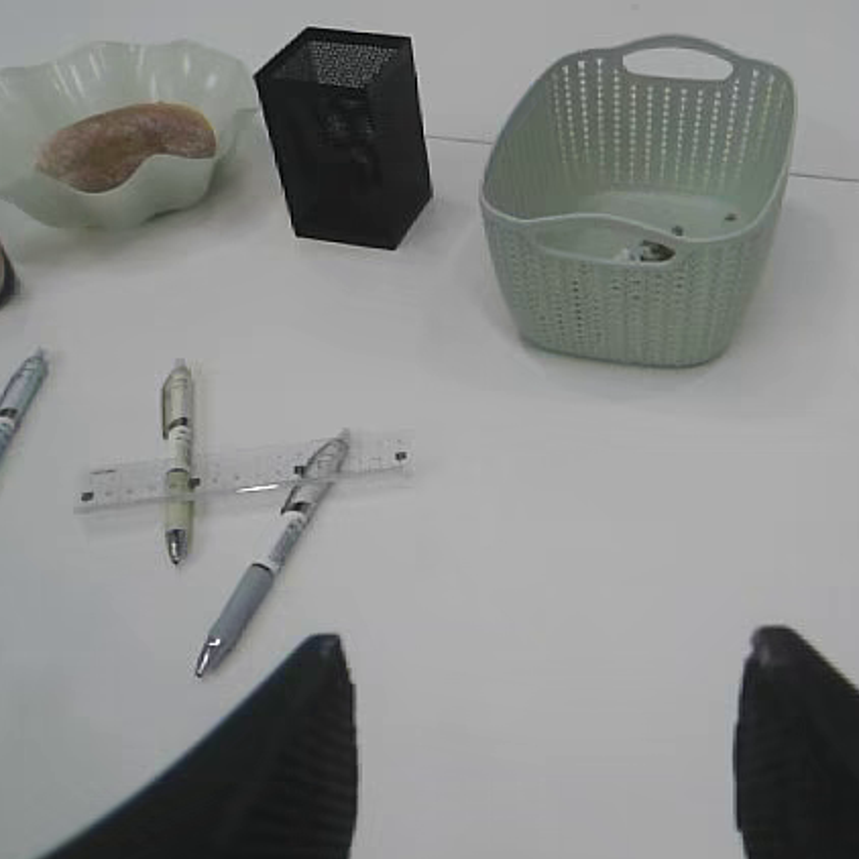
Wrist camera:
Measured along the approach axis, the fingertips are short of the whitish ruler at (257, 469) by 35.1 cm.
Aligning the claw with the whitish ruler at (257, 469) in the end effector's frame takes 13.4 cm to the left and 14.1 cm down.
